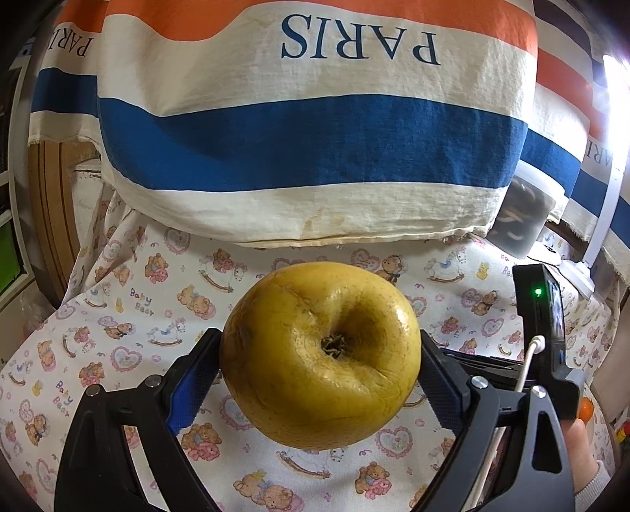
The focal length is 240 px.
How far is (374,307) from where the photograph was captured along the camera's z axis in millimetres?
87

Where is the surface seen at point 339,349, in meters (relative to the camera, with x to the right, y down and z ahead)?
(0.009, 0.031, 0.084)

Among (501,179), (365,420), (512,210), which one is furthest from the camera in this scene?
(512,210)

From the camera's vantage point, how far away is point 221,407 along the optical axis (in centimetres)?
16.0

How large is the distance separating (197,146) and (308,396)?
0.164m

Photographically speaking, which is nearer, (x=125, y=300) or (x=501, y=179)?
(x=501, y=179)

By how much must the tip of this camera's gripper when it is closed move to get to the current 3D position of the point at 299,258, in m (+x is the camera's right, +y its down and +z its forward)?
(-0.014, -0.040, 0.105)

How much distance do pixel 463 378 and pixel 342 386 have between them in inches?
1.79

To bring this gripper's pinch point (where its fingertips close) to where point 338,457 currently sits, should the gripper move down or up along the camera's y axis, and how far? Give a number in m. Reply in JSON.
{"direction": "down", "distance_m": 0.115}

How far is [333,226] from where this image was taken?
0.166m

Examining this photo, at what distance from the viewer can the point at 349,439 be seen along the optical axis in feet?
0.241

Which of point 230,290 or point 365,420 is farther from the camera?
point 230,290

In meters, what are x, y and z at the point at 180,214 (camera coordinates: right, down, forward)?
(-0.092, -0.034, 0.146)

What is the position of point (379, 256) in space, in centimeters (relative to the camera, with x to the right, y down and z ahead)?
(6.2, -0.7, 22.4)

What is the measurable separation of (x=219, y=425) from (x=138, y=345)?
13.0 centimetres

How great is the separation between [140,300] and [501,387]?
35.3cm

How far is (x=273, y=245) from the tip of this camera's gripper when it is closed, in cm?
6.6

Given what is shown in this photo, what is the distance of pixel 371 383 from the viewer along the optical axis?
0.243 feet

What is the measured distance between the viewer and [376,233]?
168mm

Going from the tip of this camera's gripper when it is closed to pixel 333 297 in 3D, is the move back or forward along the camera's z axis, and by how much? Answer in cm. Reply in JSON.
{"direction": "back", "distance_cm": 4.4}

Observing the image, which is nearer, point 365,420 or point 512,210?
point 365,420

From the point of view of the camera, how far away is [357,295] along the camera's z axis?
89 millimetres

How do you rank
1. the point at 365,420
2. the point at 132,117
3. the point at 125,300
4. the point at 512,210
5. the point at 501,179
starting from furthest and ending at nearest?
the point at 125,300
the point at 512,210
the point at 501,179
the point at 132,117
the point at 365,420

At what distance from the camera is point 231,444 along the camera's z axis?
134 mm

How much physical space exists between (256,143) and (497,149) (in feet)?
0.610

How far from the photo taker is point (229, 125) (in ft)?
0.451

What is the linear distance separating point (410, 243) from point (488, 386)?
166mm
